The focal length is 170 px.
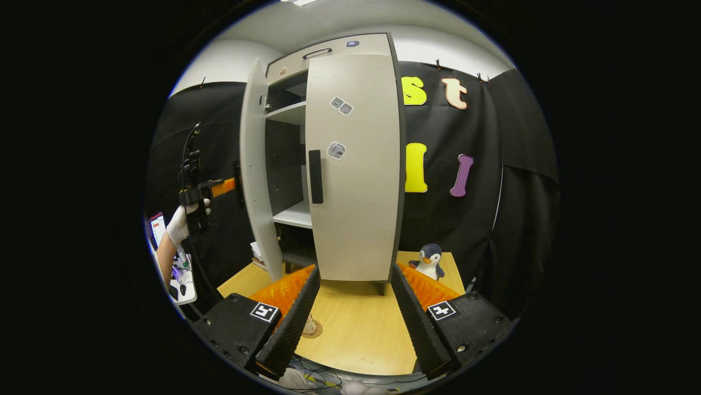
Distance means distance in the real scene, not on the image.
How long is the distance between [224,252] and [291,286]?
1140mm

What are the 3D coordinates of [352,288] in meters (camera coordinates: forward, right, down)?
(0.649, 0.009, 0.383)

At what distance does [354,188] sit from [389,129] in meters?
0.197

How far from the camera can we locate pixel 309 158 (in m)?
0.381

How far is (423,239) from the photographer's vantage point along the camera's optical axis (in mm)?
983

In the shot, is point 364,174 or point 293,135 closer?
point 364,174

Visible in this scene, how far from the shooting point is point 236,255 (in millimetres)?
916

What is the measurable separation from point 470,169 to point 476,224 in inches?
16.08

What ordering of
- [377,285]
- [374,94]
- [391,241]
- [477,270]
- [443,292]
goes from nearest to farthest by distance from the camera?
[443,292]
[374,94]
[391,241]
[377,285]
[477,270]

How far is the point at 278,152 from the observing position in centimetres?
61.1

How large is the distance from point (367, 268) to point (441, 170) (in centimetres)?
70.8

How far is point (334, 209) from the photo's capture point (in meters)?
0.447

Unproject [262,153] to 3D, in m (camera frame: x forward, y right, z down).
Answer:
(0.509, -0.325, -0.236)

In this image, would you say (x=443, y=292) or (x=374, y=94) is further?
(x=374, y=94)

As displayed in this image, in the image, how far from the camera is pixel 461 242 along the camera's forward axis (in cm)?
92.0

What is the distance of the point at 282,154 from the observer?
0.641m

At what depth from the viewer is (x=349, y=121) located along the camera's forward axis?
35.3 cm

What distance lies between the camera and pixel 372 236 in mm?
472

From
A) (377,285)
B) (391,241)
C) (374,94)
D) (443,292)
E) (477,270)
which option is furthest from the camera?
(477,270)

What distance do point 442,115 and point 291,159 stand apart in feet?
2.852

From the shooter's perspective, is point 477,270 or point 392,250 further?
point 477,270

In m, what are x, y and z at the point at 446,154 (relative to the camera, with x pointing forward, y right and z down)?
(0.756, 0.530, -0.351)

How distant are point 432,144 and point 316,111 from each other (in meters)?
0.684
